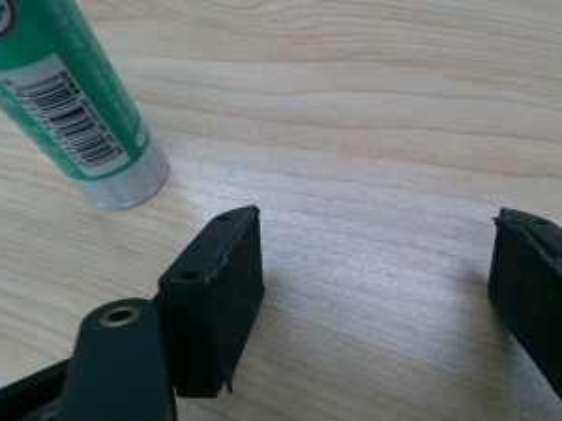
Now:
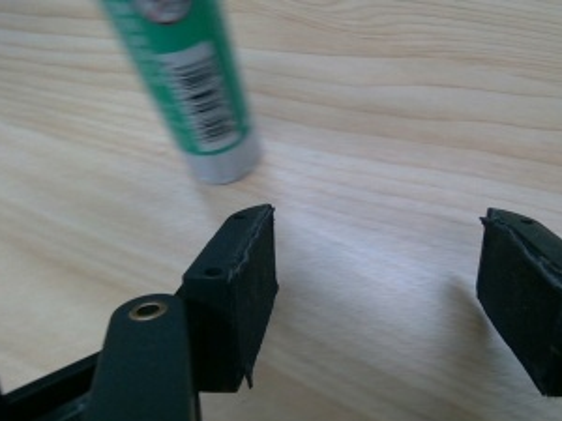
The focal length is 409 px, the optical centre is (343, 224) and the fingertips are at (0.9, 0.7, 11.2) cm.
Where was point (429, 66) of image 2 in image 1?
[356, 70]
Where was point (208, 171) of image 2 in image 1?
[102, 196]
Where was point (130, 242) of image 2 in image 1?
[14, 280]
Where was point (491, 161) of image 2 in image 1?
[416, 171]
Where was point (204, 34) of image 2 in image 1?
[50, 47]
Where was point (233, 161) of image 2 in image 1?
[129, 184]
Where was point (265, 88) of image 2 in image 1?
[175, 101]
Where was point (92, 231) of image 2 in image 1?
out of view
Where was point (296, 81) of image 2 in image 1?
[210, 91]
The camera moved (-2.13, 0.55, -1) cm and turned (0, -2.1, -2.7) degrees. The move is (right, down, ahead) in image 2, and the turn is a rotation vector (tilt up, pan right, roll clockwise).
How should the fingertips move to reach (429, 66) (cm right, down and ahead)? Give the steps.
In image 1: (356, 70)
Lens distortion: small
Corrected for the turn = (356, 70) rotated by (0, 2.1, 2.7) degrees = (378, 71)
Parallax in x = 378 - 429 = -51 px
Pixels from centre = 378 - 343 = 35 px
Depth = (focal length * move right - pixels from centre * move ahead) / parallax = (409 * (-2.13) - 35 * (-1)) / (-51) = (-871.17 - (-35)) / (-51) = -836.17 / (-51) = 16.4 cm
Right of the camera = (x - centre x) * depth / focal length = (429 - 343) * 16.4 / 409 = 3.4 cm
Down from the camera = (y - centre y) * depth / focal length = (66 - 224) * 16.4 / 409 = -6.3 cm
Offset = (right, down, depth) - fingertips = (3.4, -6.3, 16.4) - (0.9, 0.7, 11.2) = (2.5, -7.0, 5.2) cm
Would closing now pinch that exact spot? no
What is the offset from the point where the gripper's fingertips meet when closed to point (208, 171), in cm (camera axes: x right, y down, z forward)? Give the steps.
In image 1: (102, 196)
Lens distortion: small
Corrected for the turn = (102, 196) rotated by (0, 2.1, 2.7) degrees = (123, 186)
Parallax in x = 123 - 208 = -85 px
Pixels from centre = 123 - 343 = -220 px
Depth = (focal length * move right - pixels from centre * move ahead) / parallax = (409 * (-2.13) - (-220) * (-1)) / (-85) = (-871.17 - 220) / (-85) = -1091.17 / (-85) = 12.8 cm
Right of the camera = (x - centre x) * depth / focal length = (208 - 343) * 12.8 / 409 = -4.2 cm
Down from the camera = (y - centre y) * depth / focal length = (171 - 224) * 12.8 / 409 = -1.7 cm
Offset = (right, down, depth) - fingertips = (-4.2, -1.7, 12.8) - (0.9, 0.7, 11.2) = (-5.1, -2.4, 1.6) cm
Would closing now pinch that exact spot? no
